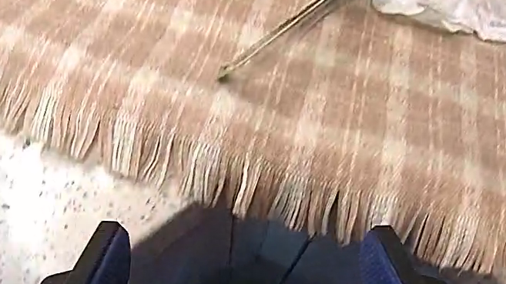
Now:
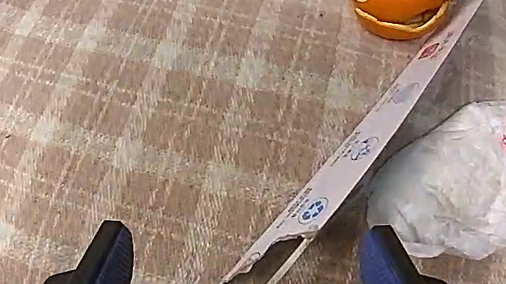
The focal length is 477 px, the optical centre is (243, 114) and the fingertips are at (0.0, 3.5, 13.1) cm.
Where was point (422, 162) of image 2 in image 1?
out of view
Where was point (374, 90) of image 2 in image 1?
out of view
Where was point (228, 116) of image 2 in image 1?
out of view
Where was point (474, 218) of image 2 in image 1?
[445, 11]
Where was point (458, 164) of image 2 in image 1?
out of view
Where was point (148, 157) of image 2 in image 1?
out of view
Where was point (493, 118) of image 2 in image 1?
out of view
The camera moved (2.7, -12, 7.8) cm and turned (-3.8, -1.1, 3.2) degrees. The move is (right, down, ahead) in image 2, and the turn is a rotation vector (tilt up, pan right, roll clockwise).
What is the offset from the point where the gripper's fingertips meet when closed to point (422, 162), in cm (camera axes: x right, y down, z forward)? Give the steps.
Match in image 1: out of view, so can't triangulate
Depth by eye ≈ 17.4 cm
Right of the camera ≈ 6.9 cm
Down from the camera ≈ 1.8 cm
Offset = (right, down, depth) − fingertips = (6.9, 1.8, 17.4) − (0.0, 3.5, 13.1) = (6.9, -1.7, 4.3) cm
Between the fingers? no
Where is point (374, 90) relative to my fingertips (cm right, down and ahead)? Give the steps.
Match in image 1: out of view, so can't triangulate
Depth by eye ≈ 19.9 cm
Right of the camera = (x − centre x) × depth / focal length = (374 − 243) × 19.9 / 477 = 5.5 cm
Down from the camera = (y − centre y) × depth / focal length = (90 − 114) × 19.9 / 477 = -1.0 cm
Offset = (right, down, depth) − fingertips = (5.5, -1.0, 19.9) − (0.0, 3.5, 13.1) = (5.5, -4.5, 6.8) cm
Between the fingers? no
